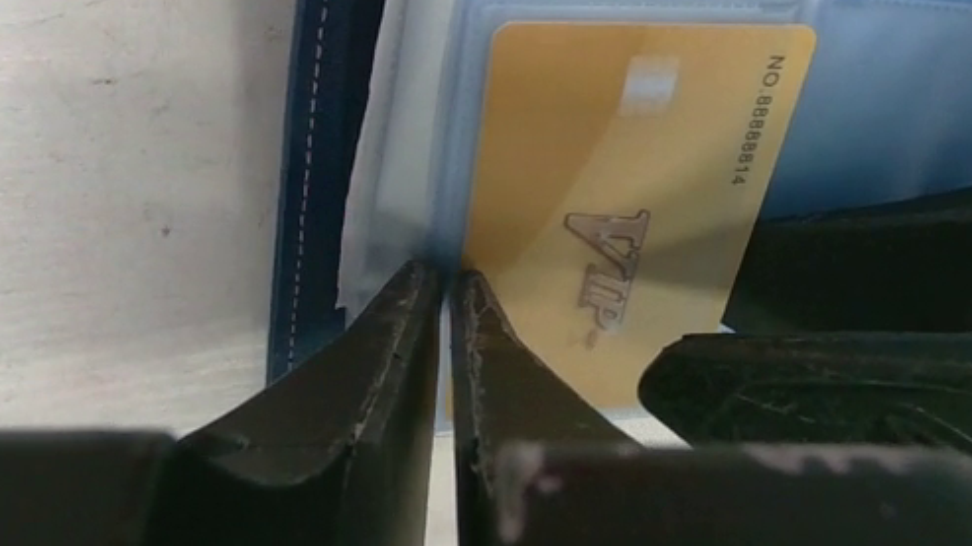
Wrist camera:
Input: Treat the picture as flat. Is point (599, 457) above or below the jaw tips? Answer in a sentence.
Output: In the picture, point (599, 457) is below the jaw tips.
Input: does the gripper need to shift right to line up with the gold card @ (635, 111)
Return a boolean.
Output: True
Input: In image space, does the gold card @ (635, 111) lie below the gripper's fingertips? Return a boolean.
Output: False.
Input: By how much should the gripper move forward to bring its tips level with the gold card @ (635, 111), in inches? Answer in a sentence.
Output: The approach-axis offset between the TCP and the gold card @ (635, 111) is 0.6 in.
